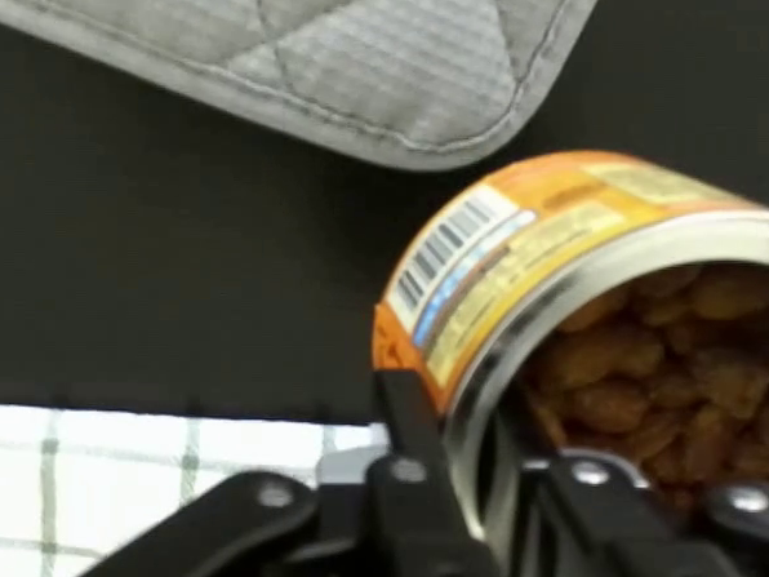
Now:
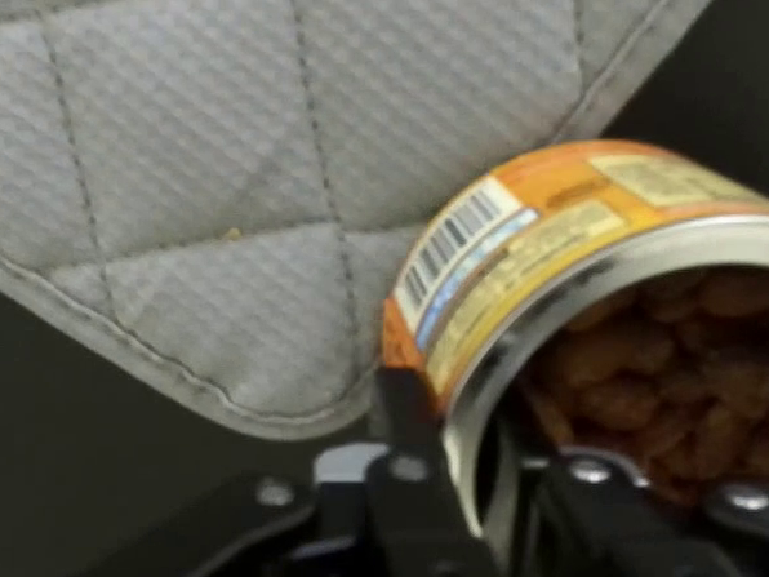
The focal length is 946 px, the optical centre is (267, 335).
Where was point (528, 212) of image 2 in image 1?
moved
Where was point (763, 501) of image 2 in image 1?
on the gripper
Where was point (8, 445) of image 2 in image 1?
[66, 190]
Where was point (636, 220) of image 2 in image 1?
moved
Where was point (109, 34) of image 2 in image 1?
out of view
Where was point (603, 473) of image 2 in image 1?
on the gripper
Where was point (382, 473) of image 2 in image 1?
on the gripper
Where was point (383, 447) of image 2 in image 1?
on the gripper
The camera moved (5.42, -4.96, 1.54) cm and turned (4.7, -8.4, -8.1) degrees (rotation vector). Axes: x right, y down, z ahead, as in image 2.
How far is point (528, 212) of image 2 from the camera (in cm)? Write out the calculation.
Same point in image 1: it moved, so can't triangulate
Estimated depth ≈ 16.4 cm
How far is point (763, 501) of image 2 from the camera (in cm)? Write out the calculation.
Same point in image 1: it moves with the camera, so can't triangulate
Estimated depth ≈ 11.9 cm
